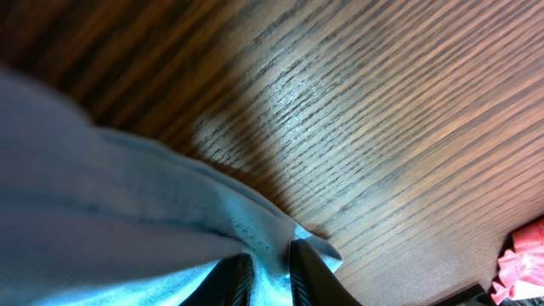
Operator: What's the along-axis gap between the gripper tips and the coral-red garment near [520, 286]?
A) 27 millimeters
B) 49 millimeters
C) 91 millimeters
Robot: C
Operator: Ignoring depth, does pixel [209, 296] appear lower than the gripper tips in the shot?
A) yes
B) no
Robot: A
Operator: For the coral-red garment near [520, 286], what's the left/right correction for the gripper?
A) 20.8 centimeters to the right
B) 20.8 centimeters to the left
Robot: A
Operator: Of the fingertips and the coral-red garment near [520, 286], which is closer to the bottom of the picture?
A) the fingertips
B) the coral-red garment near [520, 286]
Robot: B
